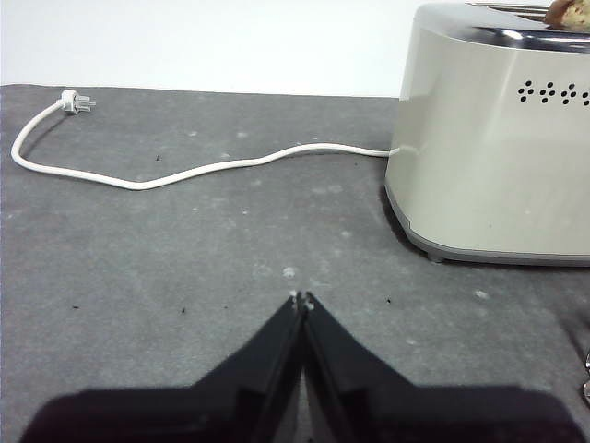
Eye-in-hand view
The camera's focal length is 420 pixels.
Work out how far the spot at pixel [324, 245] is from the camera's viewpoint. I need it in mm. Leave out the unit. 361
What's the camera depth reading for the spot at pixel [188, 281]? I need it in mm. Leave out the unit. 316
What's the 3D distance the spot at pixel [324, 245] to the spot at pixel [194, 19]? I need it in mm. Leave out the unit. 492
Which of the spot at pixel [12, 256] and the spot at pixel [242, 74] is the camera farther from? spot at pixel [242, 74]
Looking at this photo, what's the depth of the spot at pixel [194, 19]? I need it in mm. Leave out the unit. 663
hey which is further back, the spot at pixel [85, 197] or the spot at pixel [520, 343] spot at pixel [85, 197]
